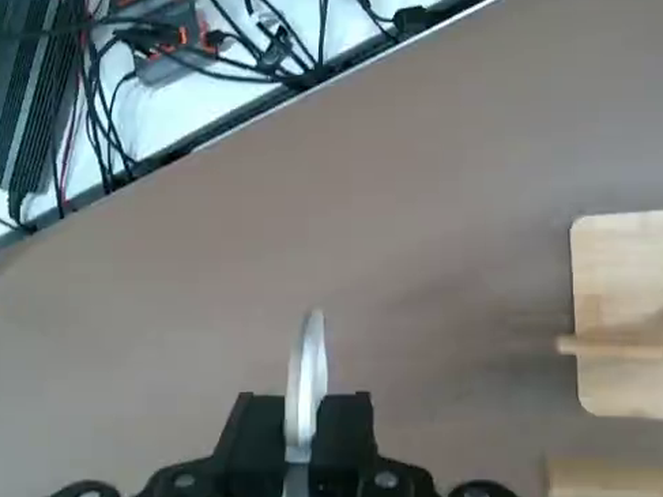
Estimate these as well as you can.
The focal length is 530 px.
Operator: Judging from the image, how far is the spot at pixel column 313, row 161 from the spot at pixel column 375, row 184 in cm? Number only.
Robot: 7.0
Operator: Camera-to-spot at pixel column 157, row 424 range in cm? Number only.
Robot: 62.3
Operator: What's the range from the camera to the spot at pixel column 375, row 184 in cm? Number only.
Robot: 50.0
